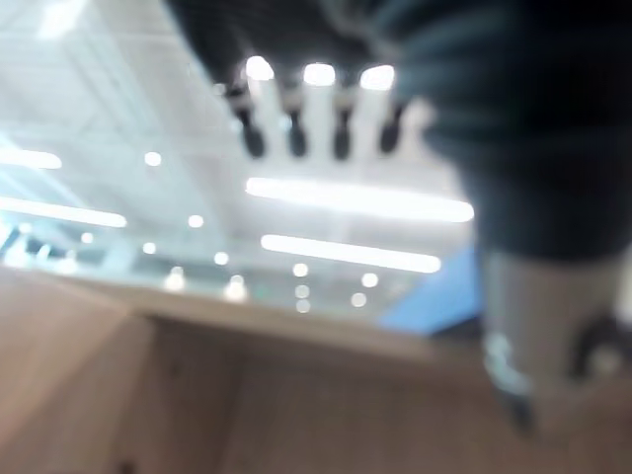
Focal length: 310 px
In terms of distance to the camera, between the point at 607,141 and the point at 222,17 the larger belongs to the point at 222,17.
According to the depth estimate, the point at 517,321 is 10.3cm from the camera.
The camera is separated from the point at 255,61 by 8.8cm.
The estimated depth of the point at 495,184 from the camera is 6.7cm.
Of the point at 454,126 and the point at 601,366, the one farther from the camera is the point at 601,366.
